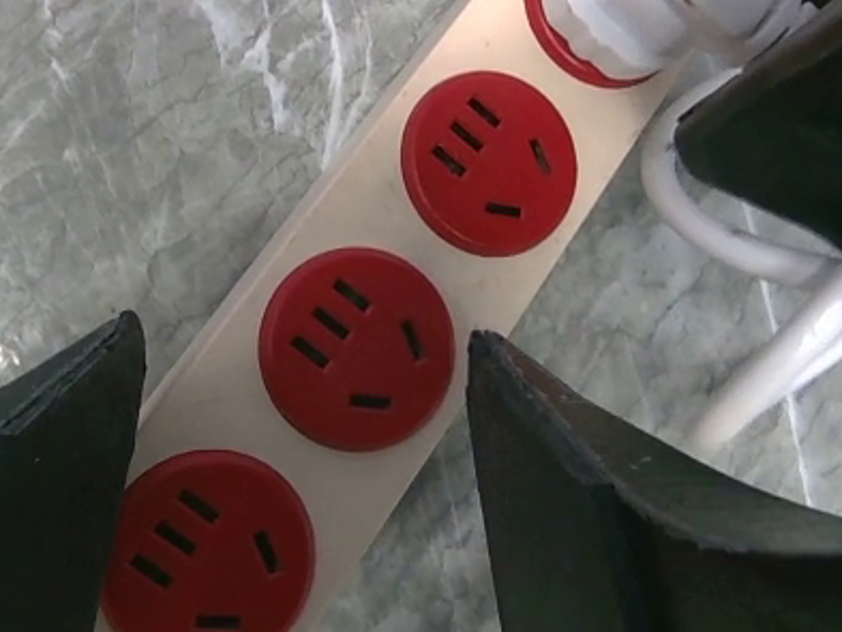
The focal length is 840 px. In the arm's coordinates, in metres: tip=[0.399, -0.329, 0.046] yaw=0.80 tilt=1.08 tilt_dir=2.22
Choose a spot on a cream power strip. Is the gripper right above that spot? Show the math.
Cream power strip: at (555, 48)
Where the gripper would land: (304, 345)
Error right in the picture ≈ 0.050 m
Error up in the picture ≈ 0.061 m
Picture right, in the arm's axes = (cos(yaw), sin(yaw)) = (cos(0.80), sin(0.80)) = (0.697, 0.717)
Picture up, in the arm's axes = (-sin(yaw), cos(yaw)) = (-0.717, 0.697)
Move = error right · picture right + error up · picture up = 0.050 · (0.697, 0.717) + 0.061 · (-0.717, 0.697) = (-0.009, 0.078) m
New position = tip + move = (0.399, -0.329) + (-0.009, 0.078) = (0.390, -0.251) m
Distance to move = √((-0.009)² + 0.078²) = 0.079 m
Lined up (within 0.02 m)? 0.079 ≥ 0.02, so no
